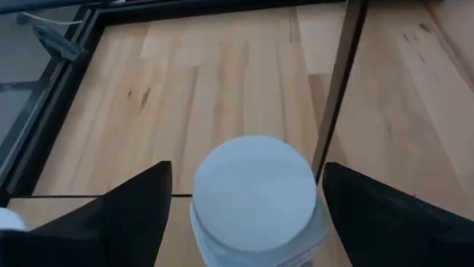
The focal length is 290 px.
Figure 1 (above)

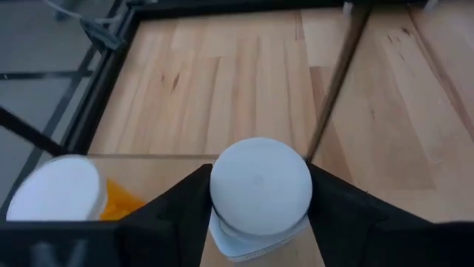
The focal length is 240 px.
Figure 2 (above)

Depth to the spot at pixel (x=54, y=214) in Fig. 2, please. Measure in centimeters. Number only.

10.3

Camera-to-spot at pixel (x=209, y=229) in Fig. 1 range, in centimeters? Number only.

8.0

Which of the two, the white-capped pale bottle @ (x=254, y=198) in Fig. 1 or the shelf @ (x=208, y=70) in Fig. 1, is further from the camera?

shelf

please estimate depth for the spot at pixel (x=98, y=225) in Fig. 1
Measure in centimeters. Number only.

6.0

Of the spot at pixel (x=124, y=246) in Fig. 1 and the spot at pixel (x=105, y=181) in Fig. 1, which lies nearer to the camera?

spot at pixel (x=124, y=246) in Fig. 1

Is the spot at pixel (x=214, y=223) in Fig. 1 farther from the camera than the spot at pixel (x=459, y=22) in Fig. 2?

no

